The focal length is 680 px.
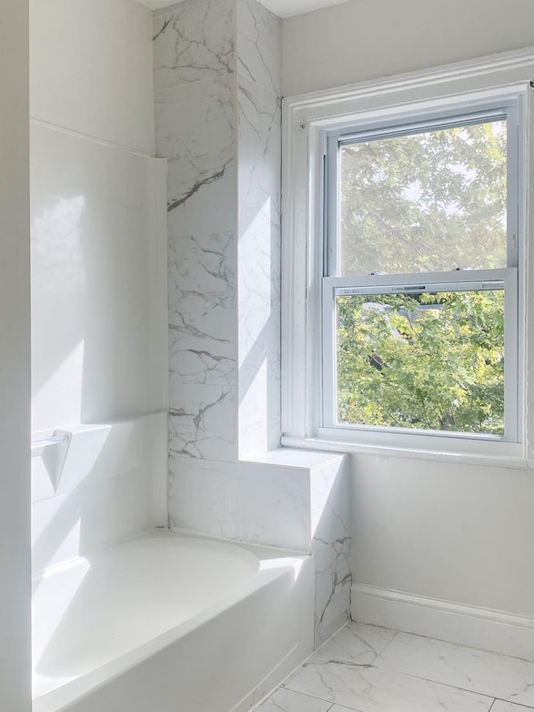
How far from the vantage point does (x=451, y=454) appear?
259 centimetres

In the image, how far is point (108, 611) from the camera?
95.4 inches

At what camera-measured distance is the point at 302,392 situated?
2.92 meters

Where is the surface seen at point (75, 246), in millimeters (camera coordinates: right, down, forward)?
(-700, -402, 2482)

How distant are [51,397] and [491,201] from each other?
179 cm

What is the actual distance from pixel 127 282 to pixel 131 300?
2.9 inches

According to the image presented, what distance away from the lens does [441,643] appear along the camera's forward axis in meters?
2.59

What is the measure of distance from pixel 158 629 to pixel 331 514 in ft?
2.55

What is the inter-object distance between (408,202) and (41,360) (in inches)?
60.8

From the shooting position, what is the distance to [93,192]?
2546mm

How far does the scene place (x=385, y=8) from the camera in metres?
2.69

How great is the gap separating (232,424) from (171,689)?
1.10 meters

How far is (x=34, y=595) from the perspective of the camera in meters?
2.21

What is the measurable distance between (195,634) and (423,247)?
5.52 feet

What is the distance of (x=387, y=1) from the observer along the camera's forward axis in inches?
106

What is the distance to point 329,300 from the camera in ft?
9.60

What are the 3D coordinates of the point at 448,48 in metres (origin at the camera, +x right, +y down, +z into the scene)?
(0.69, -1.17, 2.57)

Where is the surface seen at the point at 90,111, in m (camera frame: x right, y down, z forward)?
(-0.66, -0.92, 2.55)
